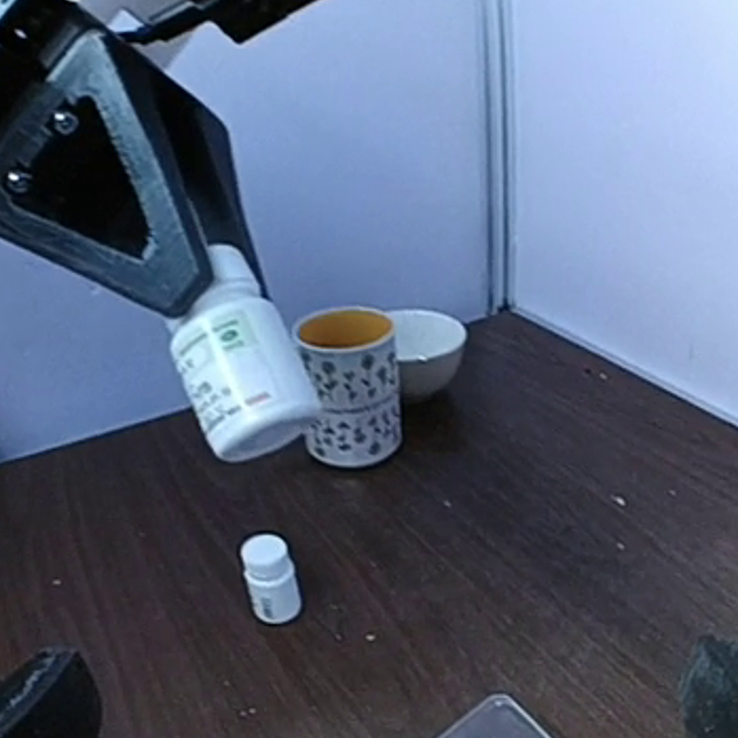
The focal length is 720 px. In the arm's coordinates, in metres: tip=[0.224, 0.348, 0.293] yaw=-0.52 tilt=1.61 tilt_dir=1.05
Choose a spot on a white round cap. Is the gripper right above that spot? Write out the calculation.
White round cap: pixel (267, 561)
Where the gripper would land: below the picture
Offset right in the picture ~ -0.086 m
Offset up in the picture ~ 0.283 m
Picture right, in the arm's axes = (cos(yaw), sin(yaw)) = (cos(-0.52), sin(-0.52)) = (0.868, -0.497)
Picture up, in the arm's axes = (-sin(yaw), cos(yaw)) = (0.497, 0.868)
Move = offset right * picture right + offset up * picture up = -0.086 * (0.868, -0.497) + 0.283 * (0.497, 0.868) = (0.066, 0.288) m
Goal = tip + move = (0.224, 0.348) + (0.066, 0.288) = (0.290, 0.636) m
Distance to move = sqrt(0.066**2 + 0.288**2) = 0.295 m
Lined up (within 0.02 m)? 0.295 >= 0.02, so no
